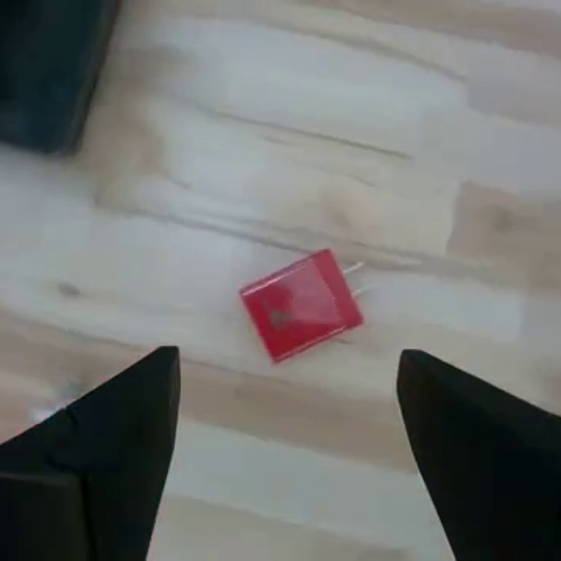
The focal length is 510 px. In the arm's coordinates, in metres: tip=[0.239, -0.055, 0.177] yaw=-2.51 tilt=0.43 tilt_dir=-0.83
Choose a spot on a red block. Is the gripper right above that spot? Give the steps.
Red block: pixel (301, 304)
Spot straight below the gripper: (278, 339)
Offset right in the image ≈ 0.012 m
Offset up in the image ≈ 0.020 m
Image right, in the arm's axes = (cos(yaw), sin(yaw)) = (cos(-2.51), sin(-2.51)) = (-0.807, -0.590)
Image up, in the arm's axes = (-sin(yaw), cos(yaw)) = (0.590, -0.807)
Move = offset right × image right + offset up × image up = 0.012 × (-0.807, -0.590) + 0.020 × (0.590, -0.807) = (0.002, -0.023) m
New position = tip + move = (0.239, -0.055) + (0.002, -0.023) = (0.241, -0.078) m
Distance to move = √(0.002² + (-0.023)²) = 0.023 m
Lined up (within 0.02 m)? 0.023 ≥ 0.02, so no
